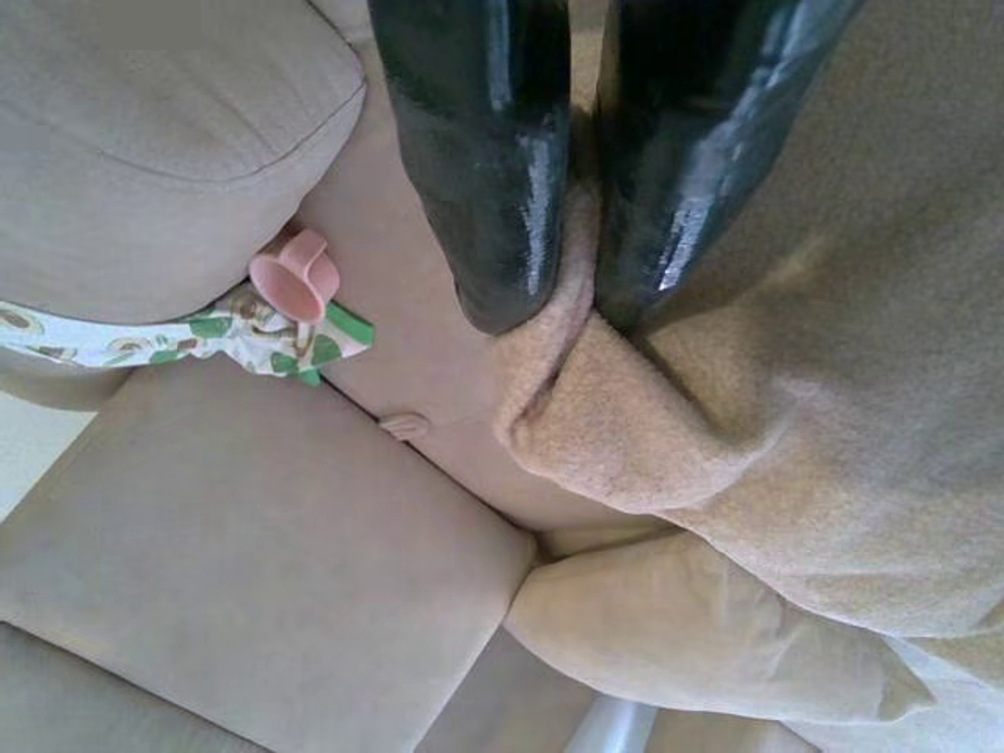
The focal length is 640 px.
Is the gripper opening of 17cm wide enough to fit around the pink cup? Yes.
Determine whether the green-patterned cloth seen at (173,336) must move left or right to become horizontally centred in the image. Right.
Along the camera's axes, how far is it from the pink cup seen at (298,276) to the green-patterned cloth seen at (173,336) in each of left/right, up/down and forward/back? 13.0cm to the left, 4.4cm down and 5.9cm forward.
